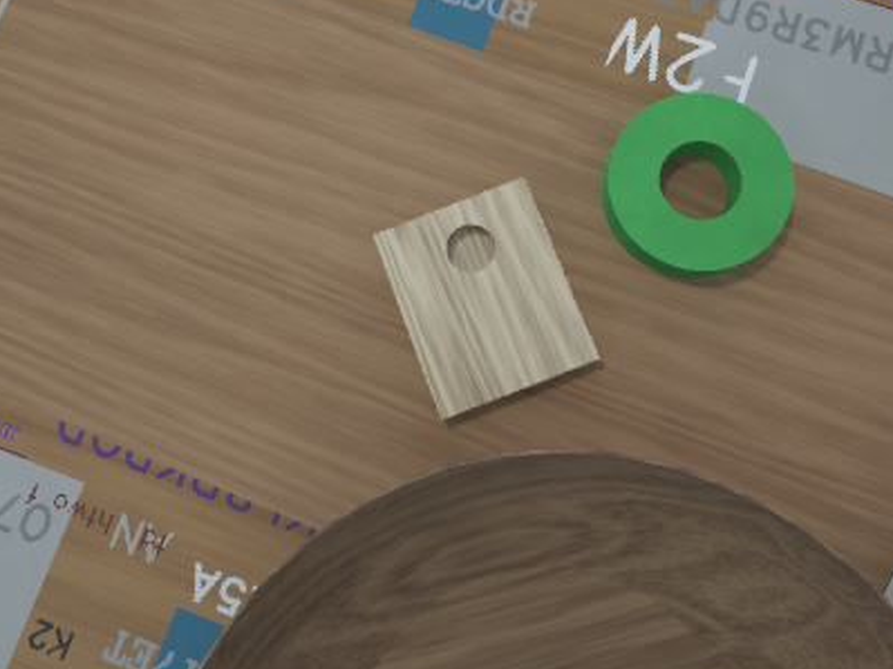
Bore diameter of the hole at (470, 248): 20 millimeters
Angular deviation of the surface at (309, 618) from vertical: 40°
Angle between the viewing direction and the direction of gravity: 5°
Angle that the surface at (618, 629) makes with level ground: 0°
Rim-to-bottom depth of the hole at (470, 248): 10 millimeters
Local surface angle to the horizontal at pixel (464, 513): 47°
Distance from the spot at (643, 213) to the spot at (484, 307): 72 millimeters
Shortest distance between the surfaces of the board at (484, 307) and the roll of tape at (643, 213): 26 millimeters
